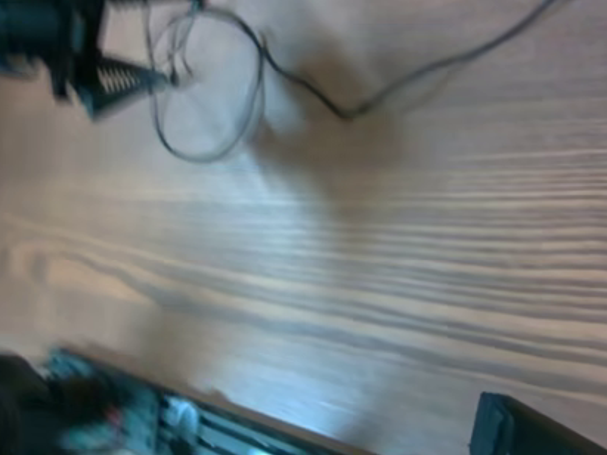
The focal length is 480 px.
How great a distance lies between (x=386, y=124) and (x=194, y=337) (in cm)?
27.7

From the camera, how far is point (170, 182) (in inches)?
20.76

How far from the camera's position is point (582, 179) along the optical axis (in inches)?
12.25

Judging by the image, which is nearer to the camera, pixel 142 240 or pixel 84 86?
pixel 84 86

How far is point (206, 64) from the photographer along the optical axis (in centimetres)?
51.6

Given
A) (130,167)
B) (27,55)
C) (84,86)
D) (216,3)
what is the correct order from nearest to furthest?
(27,55), (84,86), (216,3), (130,167)

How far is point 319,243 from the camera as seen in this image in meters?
0.410

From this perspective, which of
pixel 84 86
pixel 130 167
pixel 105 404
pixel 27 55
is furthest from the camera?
pixel 130 167

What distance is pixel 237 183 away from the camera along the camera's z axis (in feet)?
1.542

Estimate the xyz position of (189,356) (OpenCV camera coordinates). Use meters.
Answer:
(-0.117, 0.133, 0.480)

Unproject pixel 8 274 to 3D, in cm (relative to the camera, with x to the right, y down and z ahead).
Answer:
(-48.1, 7.5, 73.0)

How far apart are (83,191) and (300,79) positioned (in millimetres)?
362

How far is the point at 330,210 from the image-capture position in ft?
1.338

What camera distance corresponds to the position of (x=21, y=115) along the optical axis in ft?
2.508

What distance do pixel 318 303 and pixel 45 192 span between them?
1.669 ft

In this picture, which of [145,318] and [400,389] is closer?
[400,389]

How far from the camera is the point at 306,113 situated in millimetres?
434

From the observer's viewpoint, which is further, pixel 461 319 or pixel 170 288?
pixel 170 288

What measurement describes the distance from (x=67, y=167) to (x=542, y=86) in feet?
1.955

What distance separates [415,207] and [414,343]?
0.327 ft

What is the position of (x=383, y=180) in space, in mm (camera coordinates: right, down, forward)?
(61, -36, 384)

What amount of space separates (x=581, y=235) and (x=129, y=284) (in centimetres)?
45.0

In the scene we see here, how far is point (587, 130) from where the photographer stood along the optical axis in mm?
313
